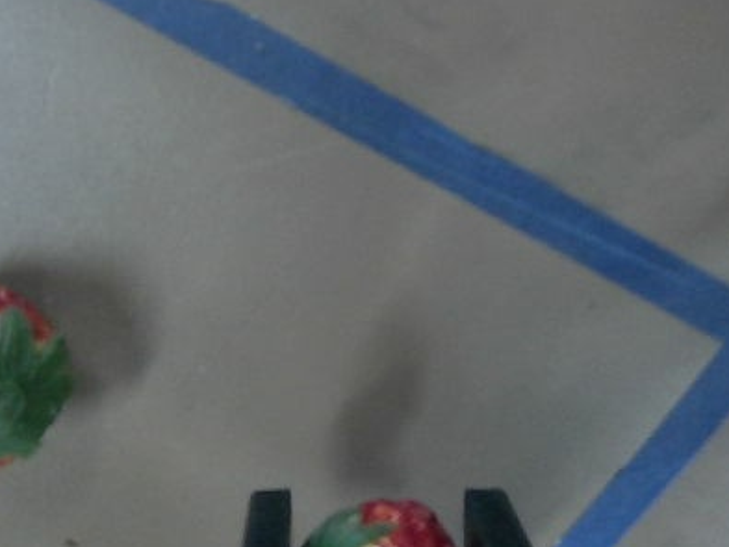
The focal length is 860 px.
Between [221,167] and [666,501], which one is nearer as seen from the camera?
[221,167]

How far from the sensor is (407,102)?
146 millimetres

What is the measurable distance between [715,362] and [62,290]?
12.2cm

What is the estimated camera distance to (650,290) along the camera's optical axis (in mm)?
160

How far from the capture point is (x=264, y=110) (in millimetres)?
146

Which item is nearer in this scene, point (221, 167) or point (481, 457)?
point (221, 167)

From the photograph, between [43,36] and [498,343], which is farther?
[498,343]

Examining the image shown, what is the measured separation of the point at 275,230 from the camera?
0.506 ft

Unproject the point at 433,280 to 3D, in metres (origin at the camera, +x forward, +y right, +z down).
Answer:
(0.158, 0.012, 0.001)

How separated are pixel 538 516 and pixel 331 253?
2.75 inches

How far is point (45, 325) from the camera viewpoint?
0.489 feet

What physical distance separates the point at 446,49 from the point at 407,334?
53mm

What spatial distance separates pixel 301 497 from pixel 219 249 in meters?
0.055

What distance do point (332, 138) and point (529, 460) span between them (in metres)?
0.075

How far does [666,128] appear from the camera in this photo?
0.149 metres

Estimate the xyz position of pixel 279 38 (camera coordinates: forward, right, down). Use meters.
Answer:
(0.142, -0.014, -0.039)

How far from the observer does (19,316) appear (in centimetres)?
14.3

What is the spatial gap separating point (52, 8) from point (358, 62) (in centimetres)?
5.2

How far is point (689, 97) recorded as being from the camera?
0.147 metres

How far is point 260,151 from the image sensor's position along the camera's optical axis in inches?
5.86

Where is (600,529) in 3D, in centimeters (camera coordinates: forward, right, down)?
(17.9, 4.7, 5.1)
